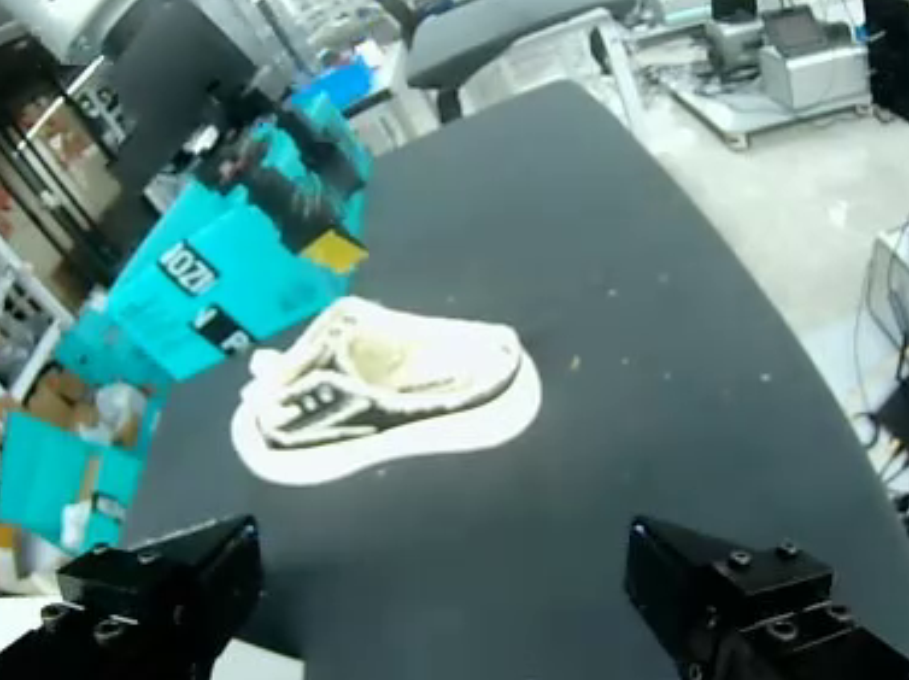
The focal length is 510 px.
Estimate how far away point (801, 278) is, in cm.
108.4
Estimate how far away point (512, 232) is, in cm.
50.8
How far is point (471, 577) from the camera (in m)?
0.29
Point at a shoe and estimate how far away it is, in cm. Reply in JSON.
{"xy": [326, 401], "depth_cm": 32.3}
